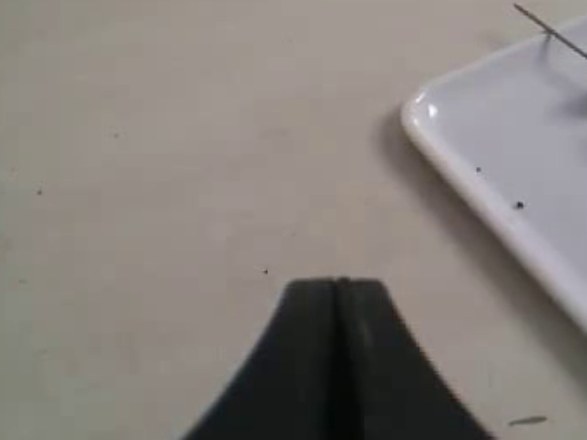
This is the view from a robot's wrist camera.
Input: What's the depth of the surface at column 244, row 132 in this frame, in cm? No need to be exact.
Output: 47
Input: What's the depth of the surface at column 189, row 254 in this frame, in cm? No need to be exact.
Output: 42
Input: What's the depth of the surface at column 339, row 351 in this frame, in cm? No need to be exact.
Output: 10
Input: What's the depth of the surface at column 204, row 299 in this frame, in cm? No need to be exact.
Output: 40
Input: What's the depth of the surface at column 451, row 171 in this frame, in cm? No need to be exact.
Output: 41
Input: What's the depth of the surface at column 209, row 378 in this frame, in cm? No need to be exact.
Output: 37
